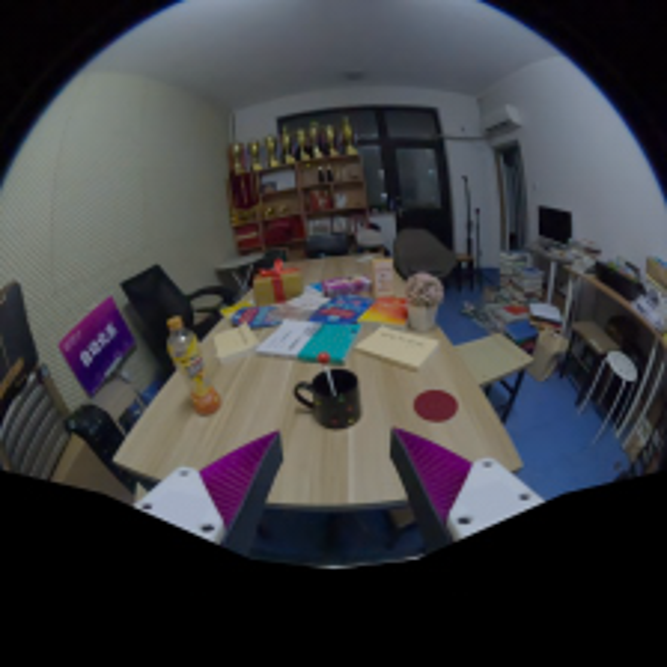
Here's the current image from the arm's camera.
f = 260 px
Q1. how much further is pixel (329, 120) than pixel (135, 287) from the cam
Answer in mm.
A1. 1199

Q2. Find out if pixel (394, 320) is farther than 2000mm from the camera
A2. No

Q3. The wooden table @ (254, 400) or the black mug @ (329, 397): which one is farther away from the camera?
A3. wooden table

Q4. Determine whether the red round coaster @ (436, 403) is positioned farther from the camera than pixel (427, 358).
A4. No

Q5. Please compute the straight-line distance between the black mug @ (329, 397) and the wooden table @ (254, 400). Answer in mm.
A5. 215

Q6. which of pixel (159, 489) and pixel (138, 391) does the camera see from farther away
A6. pixel (138, 391)

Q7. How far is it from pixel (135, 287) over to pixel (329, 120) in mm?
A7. 2929

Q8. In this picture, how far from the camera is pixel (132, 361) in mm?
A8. 1428

